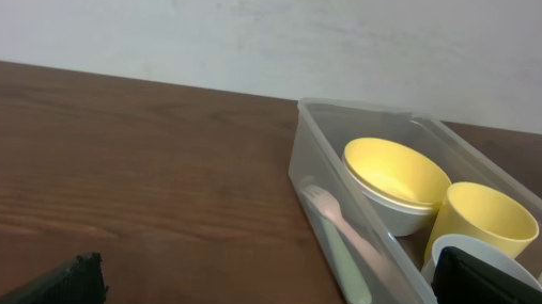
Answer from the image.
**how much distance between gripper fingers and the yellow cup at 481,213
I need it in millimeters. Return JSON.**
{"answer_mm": 317}

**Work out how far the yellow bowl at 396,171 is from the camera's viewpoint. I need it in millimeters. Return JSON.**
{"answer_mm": 426}

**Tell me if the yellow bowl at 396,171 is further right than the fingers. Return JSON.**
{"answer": true}

